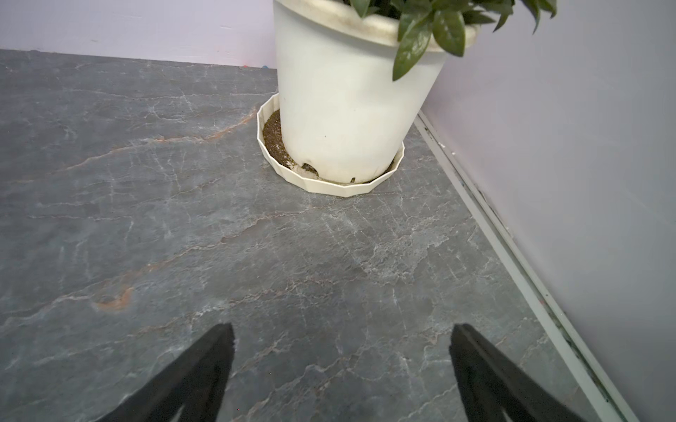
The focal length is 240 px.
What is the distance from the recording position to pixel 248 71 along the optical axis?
345mm

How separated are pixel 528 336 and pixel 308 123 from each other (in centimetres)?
23.4

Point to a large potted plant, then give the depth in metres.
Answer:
[348, 110], 0.161 metres

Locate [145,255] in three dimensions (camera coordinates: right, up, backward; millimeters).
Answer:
(-139, -34, -170)

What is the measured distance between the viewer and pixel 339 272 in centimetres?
19.0

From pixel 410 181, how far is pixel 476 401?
0.207 m

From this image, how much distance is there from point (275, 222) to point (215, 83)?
22.1 centimetres

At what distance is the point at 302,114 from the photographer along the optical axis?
184 millimetres

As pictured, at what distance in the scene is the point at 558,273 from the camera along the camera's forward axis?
23.9cm

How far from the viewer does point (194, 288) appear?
0.536ft

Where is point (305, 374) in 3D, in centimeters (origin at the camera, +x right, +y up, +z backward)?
(-2.1, -9.8, -14.7)

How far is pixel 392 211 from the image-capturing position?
0.773 ft

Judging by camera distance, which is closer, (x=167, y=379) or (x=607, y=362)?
(x=167, y=379)

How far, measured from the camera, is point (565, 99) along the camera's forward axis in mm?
229

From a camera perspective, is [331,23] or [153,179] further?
[153,179]

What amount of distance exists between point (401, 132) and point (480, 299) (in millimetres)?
146

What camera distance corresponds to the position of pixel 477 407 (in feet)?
0.265

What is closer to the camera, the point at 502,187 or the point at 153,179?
the point at 153,179
